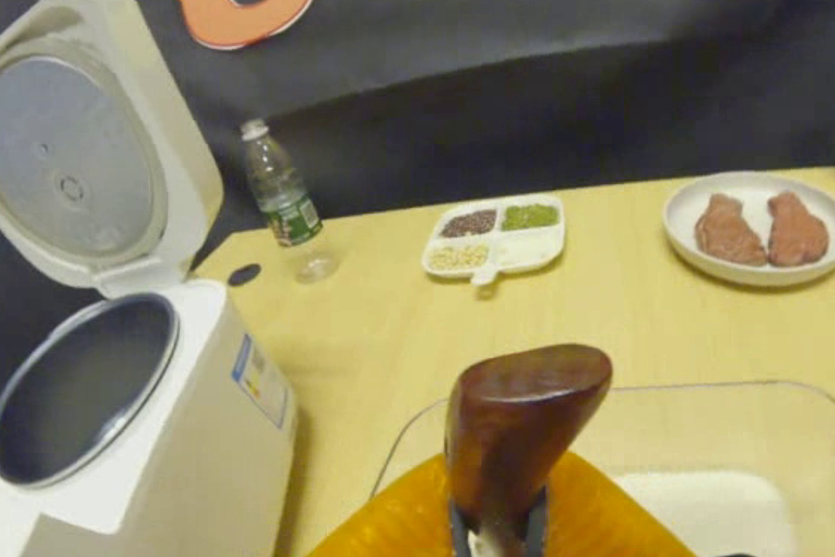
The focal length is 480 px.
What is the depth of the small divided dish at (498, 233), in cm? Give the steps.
Physical size ~ 16.5 cm
Edges: (424, 250), (565, 232)
Size in the image = sqrt((565 - 424)**2 + (250 - 232)**2) = 142 px
Depth = focal length * physical size / size in the image = 480 * 16.5 / 142 = 55.8 cm
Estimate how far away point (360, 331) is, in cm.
45.8
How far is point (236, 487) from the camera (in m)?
0.212
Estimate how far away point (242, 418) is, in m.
0.242
